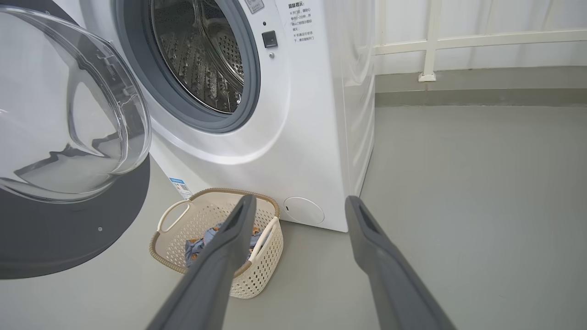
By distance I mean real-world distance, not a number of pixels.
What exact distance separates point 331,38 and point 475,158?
2.113 feet

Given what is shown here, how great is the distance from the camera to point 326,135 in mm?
391

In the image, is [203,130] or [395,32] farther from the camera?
[395,32]

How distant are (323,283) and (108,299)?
1.829 feet

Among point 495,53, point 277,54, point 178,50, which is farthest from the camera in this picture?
point 495,53

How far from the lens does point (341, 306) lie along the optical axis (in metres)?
0.444

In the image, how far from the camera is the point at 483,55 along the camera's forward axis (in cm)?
99.3

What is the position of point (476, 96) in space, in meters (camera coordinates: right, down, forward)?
(0.733, -0.270, 0.884)

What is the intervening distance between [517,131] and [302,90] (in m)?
0.820

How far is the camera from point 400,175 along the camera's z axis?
692 mm

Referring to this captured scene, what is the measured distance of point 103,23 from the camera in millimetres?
441

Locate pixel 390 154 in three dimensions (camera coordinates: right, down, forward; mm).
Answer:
(335, -32, 778)

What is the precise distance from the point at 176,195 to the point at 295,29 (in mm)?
784

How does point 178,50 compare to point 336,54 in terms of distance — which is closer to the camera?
point 336,54

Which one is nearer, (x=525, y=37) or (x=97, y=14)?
(x=97, y=14)

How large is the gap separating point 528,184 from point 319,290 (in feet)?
1.970

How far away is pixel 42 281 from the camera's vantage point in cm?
65.8

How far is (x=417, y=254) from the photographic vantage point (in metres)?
0.491

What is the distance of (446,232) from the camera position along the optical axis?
20.28 inches

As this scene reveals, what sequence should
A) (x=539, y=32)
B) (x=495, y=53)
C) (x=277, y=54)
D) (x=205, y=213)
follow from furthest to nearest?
(x=495, y=53), (x=539, y=32), (x=205, y=213), (x=277, y=54)

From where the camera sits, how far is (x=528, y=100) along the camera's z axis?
0.815 m

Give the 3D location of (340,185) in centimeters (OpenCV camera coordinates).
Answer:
(9.7, 4.4, 45.4)

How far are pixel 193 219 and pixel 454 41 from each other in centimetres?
117.7
